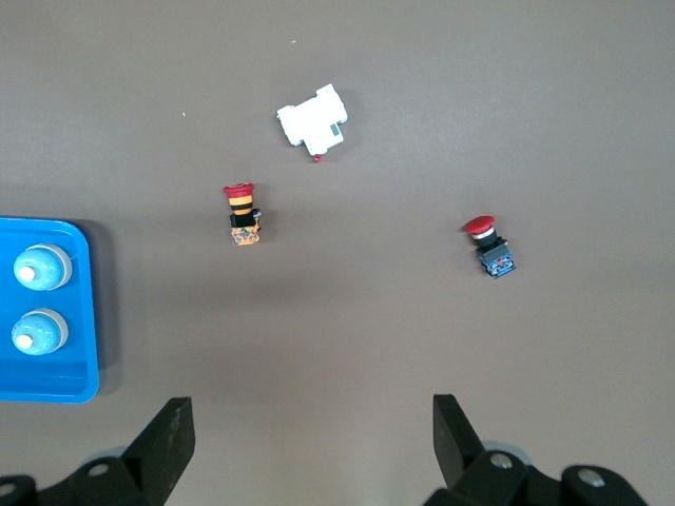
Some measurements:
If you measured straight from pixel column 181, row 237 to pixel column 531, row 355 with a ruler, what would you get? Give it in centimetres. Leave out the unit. 52.0
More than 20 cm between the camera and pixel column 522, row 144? yes
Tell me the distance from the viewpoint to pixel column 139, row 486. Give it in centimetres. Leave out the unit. 11.0
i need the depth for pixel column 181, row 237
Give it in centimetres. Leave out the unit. 55.6
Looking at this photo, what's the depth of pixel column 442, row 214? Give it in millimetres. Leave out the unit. 545
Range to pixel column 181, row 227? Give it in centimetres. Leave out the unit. 55.3
